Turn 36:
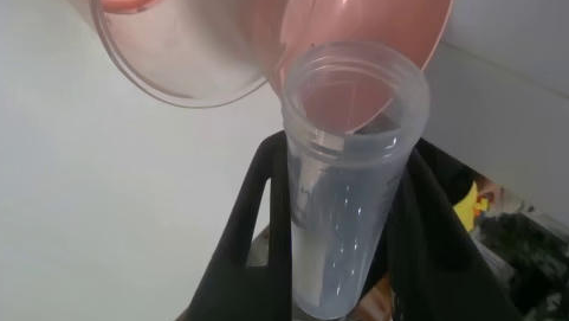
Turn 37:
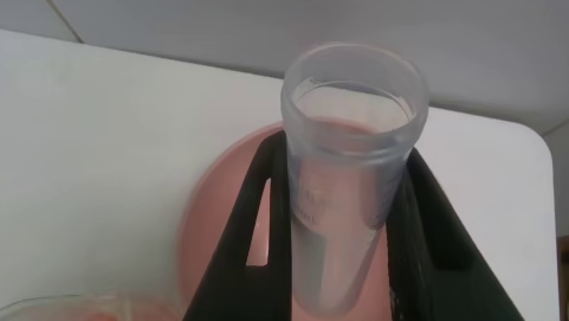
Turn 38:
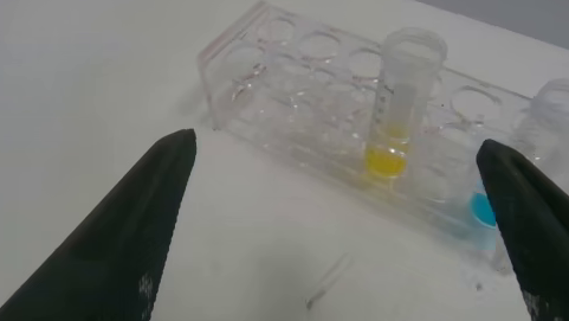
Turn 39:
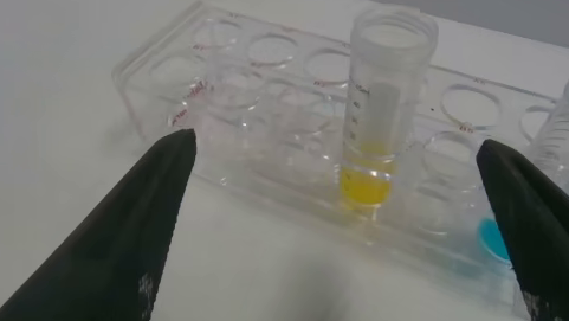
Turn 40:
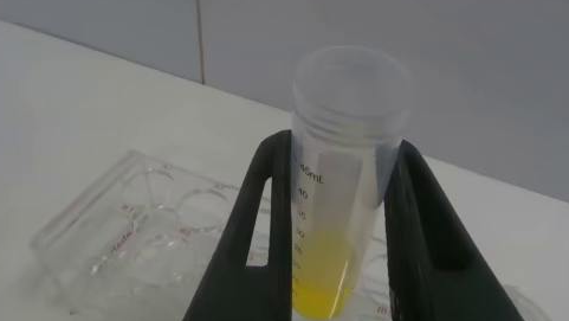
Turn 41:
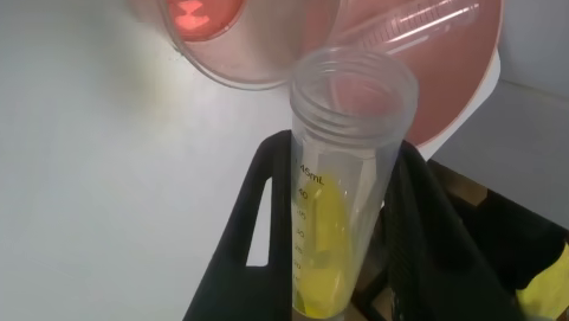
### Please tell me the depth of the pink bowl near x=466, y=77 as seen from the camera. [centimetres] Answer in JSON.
{"result_cm": 28.5}

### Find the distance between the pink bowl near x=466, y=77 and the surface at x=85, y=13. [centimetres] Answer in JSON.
{"result_cm": 25.7}

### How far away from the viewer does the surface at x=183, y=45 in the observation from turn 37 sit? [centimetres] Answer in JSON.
{"result_cm": 29.0}

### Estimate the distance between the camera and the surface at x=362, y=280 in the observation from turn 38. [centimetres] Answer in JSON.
{"result_cm": 24.5}

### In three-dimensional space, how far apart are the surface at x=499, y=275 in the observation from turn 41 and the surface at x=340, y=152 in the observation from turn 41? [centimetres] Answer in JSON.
{"result_cm": 82.3}

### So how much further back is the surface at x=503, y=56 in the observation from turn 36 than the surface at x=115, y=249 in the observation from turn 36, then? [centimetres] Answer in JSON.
{"result_cm": 8.4}

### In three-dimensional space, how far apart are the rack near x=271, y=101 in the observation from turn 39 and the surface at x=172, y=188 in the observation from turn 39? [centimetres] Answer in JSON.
{"result_cm": 18.5}

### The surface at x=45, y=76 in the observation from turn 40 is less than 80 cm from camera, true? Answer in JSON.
{"result": true}

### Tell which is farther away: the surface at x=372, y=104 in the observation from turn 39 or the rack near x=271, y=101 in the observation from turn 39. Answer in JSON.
{"result": "rack near x=271, y=101 in the observation from turn 39"}

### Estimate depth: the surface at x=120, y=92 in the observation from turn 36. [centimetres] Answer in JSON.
{"result_cm": 23.2}

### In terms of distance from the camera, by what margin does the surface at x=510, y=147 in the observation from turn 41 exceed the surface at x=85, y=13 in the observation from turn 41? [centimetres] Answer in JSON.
{"result_cm": 33.3}

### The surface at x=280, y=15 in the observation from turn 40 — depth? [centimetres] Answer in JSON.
{"result_cm": 34.3}

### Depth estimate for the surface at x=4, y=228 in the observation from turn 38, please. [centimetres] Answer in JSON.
{"result_cm": 27.8}

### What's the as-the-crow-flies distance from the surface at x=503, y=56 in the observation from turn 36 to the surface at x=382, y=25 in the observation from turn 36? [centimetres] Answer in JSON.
{"result_cm": 17.6}

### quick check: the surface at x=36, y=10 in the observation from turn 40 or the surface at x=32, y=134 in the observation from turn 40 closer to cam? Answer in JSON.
{"result": "surface at x=32, y=134 in the observation from turn 40"}

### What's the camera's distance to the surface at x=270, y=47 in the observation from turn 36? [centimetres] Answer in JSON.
{"result_cm": 21.0}

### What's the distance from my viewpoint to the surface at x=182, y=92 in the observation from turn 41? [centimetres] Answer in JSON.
{"result_cm": 25.5}

